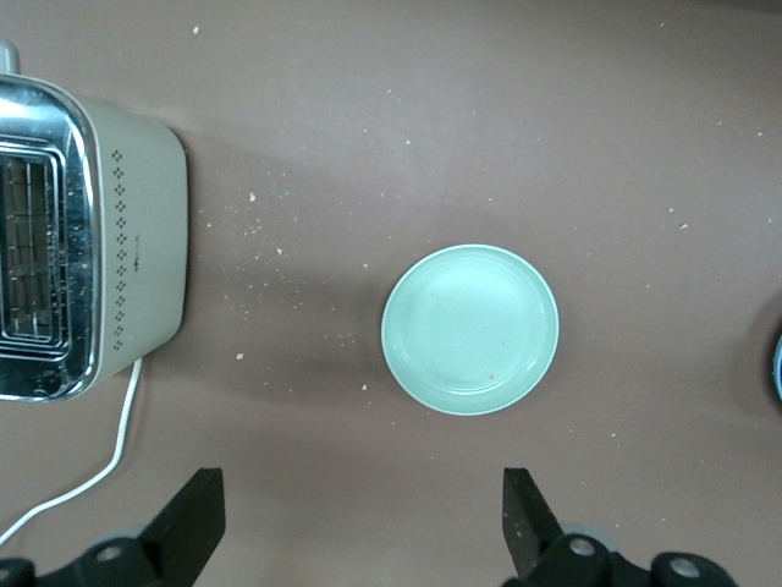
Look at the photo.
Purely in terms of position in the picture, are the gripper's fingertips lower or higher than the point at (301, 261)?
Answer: Lower
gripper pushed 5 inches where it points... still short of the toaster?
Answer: Yes
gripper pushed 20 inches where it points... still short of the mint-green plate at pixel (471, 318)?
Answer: No
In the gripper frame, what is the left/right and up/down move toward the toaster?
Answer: 8.4 inches to the left; 5.0 inches up
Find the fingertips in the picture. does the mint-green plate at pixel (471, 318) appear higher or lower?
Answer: Higher
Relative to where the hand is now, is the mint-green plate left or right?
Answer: Right
